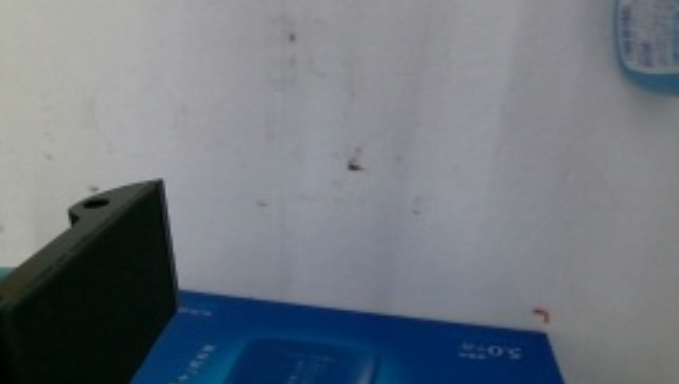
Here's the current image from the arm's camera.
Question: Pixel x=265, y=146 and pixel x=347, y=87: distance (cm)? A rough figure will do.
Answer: 6 cm.

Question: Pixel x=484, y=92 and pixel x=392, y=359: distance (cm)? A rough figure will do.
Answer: 14 cm.

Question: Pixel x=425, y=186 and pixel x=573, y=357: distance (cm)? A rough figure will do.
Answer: 13 cm.

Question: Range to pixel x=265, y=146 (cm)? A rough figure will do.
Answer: 31 cm.

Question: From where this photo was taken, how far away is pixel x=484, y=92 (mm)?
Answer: 284 mm.

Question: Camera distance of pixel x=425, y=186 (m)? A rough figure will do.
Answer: 0.30 m.

